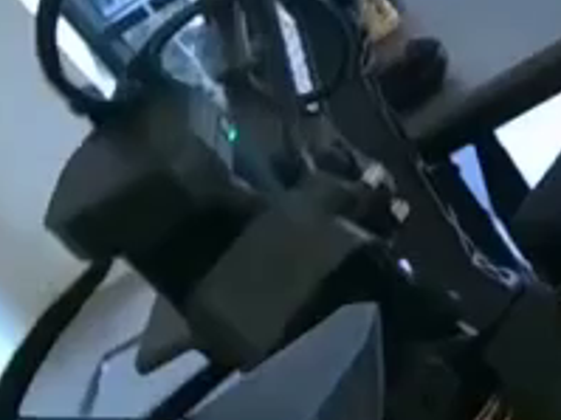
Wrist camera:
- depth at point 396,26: 1.21 metres
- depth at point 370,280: 0.25 metres
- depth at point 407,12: 1.22 metres
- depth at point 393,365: 0.25 metres
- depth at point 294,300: 0.24 metres
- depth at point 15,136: 3.68 metres
